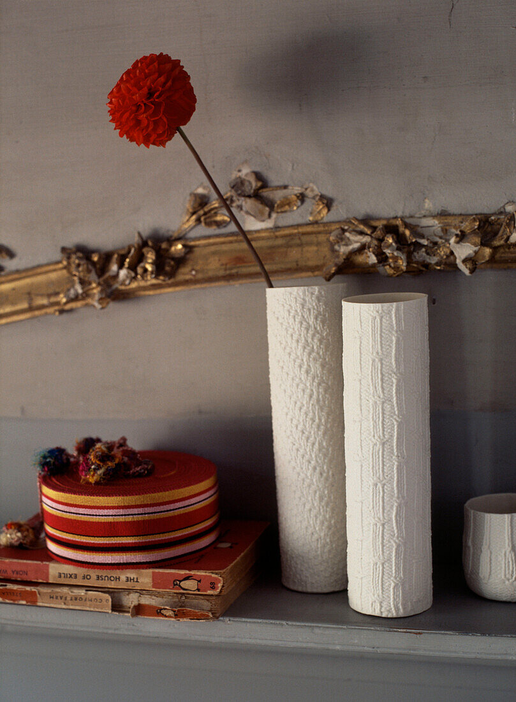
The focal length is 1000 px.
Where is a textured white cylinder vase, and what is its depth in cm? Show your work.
Pixel: (388, 454)
Endpoints: (384, 296), (390, 616)
Size in pixels = √((390 − 384)² + (616 − 296)²) = 320 px
Actual size ≈ 22.6 cm
Depth = focal length × actual size / size in pixels = 1000 × 22.6 / 320 = 70.6 cm
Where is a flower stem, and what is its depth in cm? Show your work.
Pixel: (227, 207)
Endpoints: (179, 127), (273, 286)
Size in pixels = √((273 − 179)² + (286 − 127)²) = 185 px
Actual size ≈ 13.8 cm
Depth = focal length × actual size / size in pixels = 1000 × 13.8 / 185 = 74.6 cm
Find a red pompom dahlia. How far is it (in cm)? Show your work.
Pixel: (152, 100)
Endpoints: (129, 140), (175, 59)
Size in pixels = √((175 − 129)² + (140 − 59)²) = 93 px
Actual size ≈ 6.7 cm
Depth = focal length × actual size / size in pixels = 1000 × 6.7 / 93 = 72.0 cm
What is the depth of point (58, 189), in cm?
85.3
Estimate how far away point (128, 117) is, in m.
0.711
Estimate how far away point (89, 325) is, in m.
0.862
